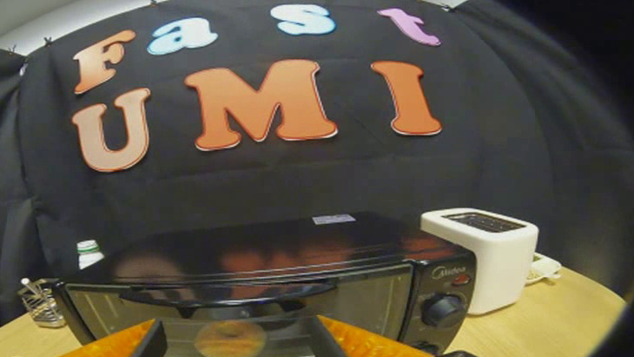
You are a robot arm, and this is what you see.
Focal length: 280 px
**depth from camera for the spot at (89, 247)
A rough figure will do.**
35 cm.

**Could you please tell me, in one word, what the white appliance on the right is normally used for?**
Toasting

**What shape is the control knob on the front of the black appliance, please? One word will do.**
Round

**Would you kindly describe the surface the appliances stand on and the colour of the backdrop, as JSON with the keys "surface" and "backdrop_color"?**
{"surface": "light wooden table", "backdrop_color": "black"}

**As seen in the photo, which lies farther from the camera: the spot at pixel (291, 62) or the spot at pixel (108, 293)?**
The spot at pixel (291, 62), by depth.

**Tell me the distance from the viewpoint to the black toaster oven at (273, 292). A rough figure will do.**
17 cm from the camera.

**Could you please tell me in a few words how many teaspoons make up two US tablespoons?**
Six teaspoons

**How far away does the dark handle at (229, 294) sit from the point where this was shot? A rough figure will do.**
The camera is 17 cm from the dark handle at (229, 294).

